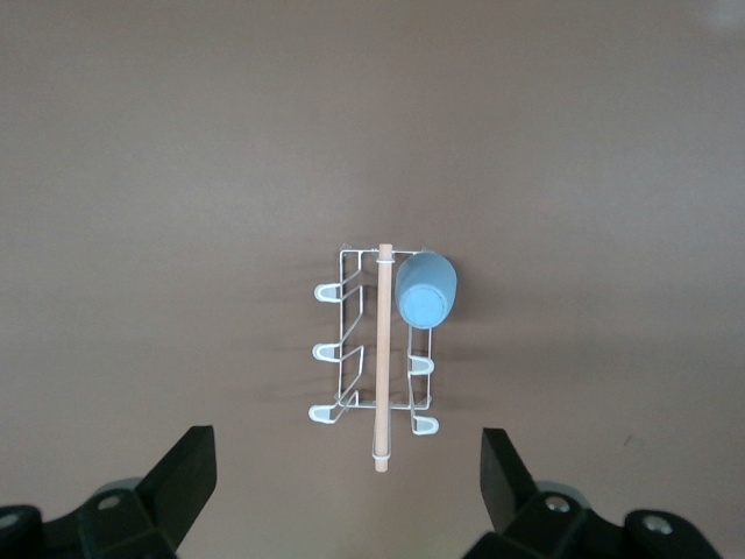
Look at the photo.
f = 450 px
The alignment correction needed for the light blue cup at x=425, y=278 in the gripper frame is 64 mm to the right and 39 mm up.
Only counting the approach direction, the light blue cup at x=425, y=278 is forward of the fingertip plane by 341 mm.
